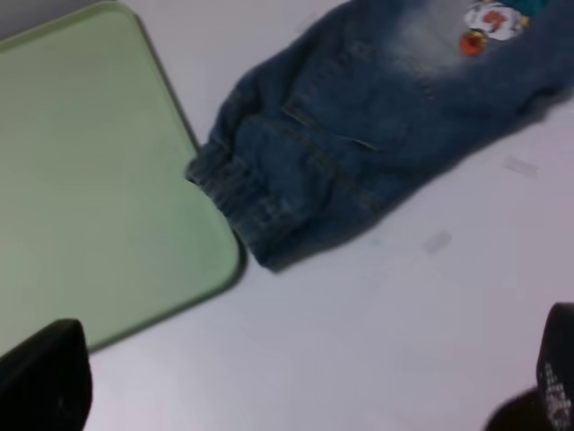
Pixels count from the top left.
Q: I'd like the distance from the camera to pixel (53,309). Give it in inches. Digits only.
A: 18.7
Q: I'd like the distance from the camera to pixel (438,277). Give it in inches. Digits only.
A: 18.5
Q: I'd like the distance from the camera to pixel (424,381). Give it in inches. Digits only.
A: 17.2
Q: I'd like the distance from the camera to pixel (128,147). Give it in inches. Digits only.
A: 21.3
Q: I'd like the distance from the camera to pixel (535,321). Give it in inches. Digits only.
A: 17.7
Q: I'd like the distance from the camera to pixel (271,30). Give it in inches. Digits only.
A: 23.5
